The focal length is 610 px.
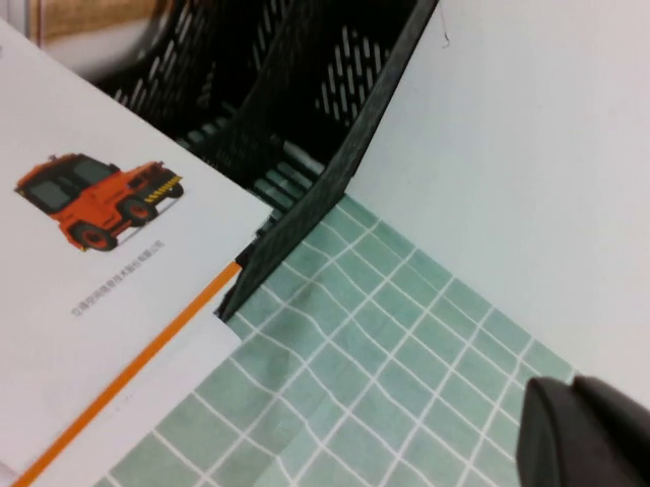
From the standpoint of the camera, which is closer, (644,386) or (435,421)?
(435,421)

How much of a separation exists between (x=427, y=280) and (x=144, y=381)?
320 mm

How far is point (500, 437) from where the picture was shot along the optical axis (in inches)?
19.44

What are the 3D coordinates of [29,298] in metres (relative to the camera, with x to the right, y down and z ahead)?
(-0.127, 0.021, 0.273)

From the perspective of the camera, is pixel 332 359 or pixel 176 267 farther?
pixel 332 359

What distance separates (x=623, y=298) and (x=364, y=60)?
301mm

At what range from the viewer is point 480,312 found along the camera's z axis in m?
0.587

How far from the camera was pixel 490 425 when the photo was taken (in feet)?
1.632

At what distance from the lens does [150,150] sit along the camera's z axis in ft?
1.193

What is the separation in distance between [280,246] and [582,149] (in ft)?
0.806

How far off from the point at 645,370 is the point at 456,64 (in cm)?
31.7

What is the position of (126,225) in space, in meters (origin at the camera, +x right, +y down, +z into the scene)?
(-0.100, -0.013, 0.323)

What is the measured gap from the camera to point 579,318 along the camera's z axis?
0.556m

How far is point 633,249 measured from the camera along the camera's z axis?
0.497 metres

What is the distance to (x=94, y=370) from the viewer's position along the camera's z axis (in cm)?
26.3

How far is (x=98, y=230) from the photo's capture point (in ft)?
1.026

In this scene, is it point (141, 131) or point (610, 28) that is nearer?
point (141, 131)

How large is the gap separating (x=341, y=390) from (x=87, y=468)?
0.205 meters

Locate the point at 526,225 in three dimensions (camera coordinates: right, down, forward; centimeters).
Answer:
(18.2, -2.2, 53.7)

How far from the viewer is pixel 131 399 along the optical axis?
329mm

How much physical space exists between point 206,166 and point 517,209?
291 millimetres

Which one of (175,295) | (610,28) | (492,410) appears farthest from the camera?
(492,410)

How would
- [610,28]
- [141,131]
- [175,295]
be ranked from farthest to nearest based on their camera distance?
[610,28]
[141,131]
[175,295]
